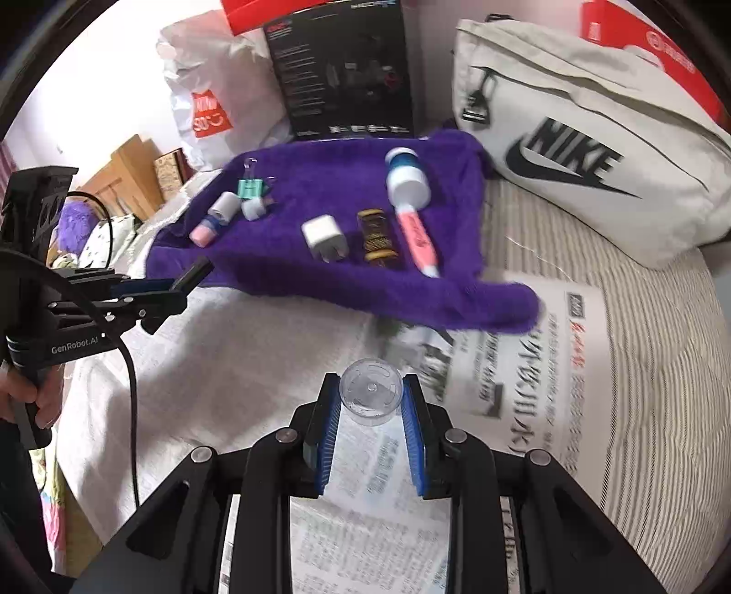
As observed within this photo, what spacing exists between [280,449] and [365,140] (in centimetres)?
32.9

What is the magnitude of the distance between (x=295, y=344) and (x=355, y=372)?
0.295 feet

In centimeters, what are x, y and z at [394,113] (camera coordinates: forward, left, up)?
(33.0, -3.3, 28.3)

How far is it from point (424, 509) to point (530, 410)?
0.084 metres

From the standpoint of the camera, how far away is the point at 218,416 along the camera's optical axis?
168 mm

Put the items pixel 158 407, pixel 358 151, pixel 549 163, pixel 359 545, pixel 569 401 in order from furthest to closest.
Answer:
1. pixel 358 151
2. pixel 549 163
3. pixel 158 407
4. pixel 569 401
5. pixel 359 545

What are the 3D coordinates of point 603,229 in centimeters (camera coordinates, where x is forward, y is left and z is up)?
(20.1, -23.2, 8.2)

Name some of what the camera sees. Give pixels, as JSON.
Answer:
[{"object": "clear cap", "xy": [371, 394]}]

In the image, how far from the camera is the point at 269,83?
319 millimetres

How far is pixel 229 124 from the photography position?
32.9cm

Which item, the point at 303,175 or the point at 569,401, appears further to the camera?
the point at 303,175

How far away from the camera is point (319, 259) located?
0.219 m

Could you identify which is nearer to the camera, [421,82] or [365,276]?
[365,276]

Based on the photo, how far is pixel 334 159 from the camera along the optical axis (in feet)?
1.030

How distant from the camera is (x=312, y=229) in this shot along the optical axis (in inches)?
8.53

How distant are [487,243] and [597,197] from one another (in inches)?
5.03

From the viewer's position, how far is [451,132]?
26.7 centimetres

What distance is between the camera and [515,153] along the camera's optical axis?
0.745 ft
